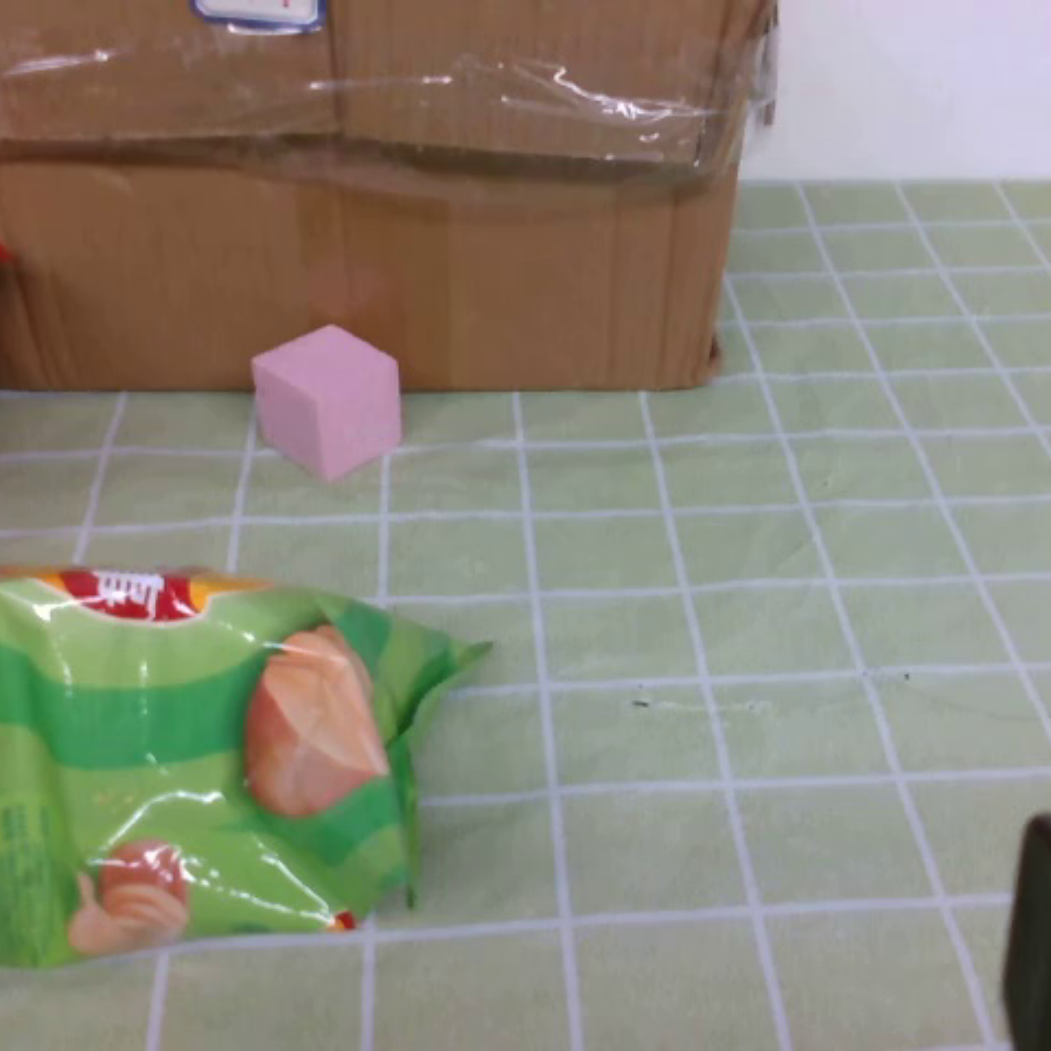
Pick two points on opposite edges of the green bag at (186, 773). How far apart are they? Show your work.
Physical size: about 8.9 cm
Edge pixels: (183, 934), (190, 571)
Size in pixels = sqrt((190 - 183)^2 + (934 - 571)^2) = 363 px
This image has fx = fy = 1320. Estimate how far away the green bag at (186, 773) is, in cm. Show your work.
Depth = focal length * physical size / size in pixels = 1320 * 8.9 / 363 = 32.4 cm
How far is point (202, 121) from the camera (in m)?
0.422
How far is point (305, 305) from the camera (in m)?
0.479
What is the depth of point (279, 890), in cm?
32.3
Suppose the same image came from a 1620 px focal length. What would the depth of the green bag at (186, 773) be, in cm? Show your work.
Depth = focal length * physical size / size in pixels = 1620 * 8.9 / 363 = 39.7 cm
